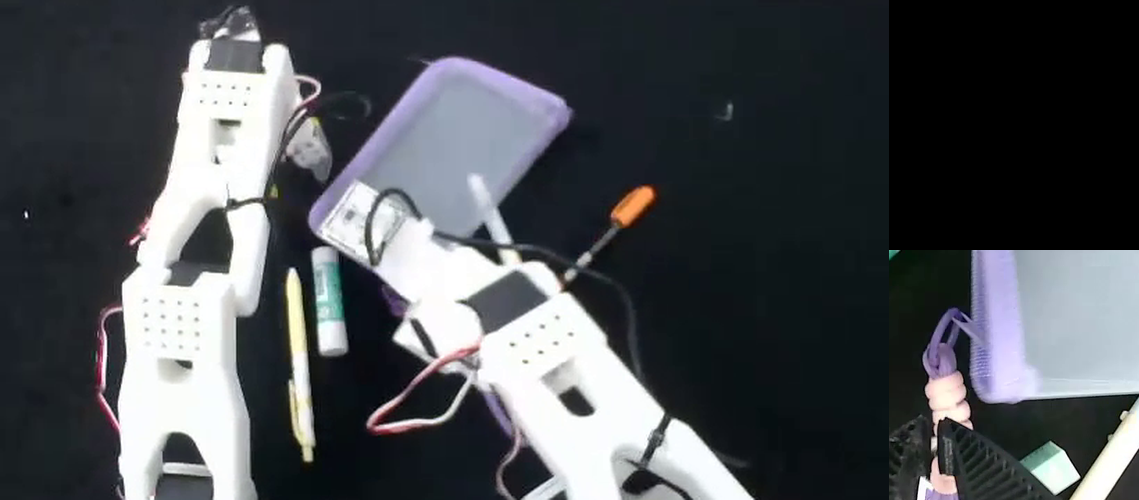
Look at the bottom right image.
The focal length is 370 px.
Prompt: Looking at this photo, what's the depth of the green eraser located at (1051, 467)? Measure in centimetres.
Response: That's 17.4 centimetres.

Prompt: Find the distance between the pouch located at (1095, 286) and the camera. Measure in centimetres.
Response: That's 18.3 centimetres.

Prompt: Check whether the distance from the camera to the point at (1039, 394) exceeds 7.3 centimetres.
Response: Yep

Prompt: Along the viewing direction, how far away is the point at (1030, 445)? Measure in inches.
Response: I'd say 7.2 inches.

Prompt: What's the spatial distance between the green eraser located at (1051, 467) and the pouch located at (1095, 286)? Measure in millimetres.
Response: About 87 millimetres apart.

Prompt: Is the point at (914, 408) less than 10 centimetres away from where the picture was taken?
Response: Nope

